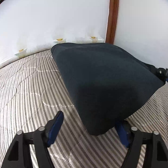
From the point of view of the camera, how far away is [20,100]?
0.163m

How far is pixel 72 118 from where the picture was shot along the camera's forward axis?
14.4 cm

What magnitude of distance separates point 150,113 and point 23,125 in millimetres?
287

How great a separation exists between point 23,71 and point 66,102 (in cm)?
23.5

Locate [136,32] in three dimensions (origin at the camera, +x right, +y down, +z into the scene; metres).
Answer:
(0.362, -0.371, 0.403)

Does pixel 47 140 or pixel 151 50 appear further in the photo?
pixel 151 50

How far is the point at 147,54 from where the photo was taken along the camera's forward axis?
406mm

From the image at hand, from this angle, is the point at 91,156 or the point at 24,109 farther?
the point at 24,109

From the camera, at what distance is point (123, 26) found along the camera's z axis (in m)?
0.466

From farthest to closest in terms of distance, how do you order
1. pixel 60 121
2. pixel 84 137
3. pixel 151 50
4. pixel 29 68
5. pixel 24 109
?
pixel 151 50 → pixel 29 68 → pixel 24 109 → pixel 84 137 → pixel 60 121

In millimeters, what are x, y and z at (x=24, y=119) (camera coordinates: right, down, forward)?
(-128, 71, 129)

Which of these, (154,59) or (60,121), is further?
(154,59)

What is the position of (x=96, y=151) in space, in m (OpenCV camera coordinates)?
(0.019, 0.105, 0.097)

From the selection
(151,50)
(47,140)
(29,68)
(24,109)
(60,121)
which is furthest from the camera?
(151,50)

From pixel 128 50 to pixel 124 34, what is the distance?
0.442 feet

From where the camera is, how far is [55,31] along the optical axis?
412mm

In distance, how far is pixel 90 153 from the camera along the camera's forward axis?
0.095 meters

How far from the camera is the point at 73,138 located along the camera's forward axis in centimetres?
11.4

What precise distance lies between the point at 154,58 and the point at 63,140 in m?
0.617

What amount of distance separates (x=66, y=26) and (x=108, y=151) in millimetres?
600

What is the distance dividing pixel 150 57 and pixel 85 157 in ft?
2.002

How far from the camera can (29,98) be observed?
17.1 centimetres

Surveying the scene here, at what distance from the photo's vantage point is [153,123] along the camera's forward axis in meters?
0.122
